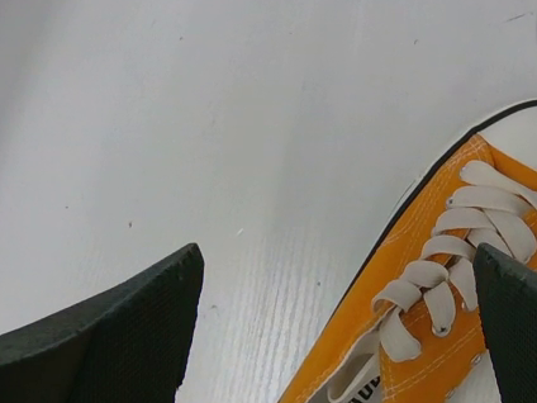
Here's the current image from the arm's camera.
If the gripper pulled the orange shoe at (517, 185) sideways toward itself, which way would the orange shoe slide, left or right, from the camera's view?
Left
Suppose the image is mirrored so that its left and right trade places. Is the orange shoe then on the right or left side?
Left
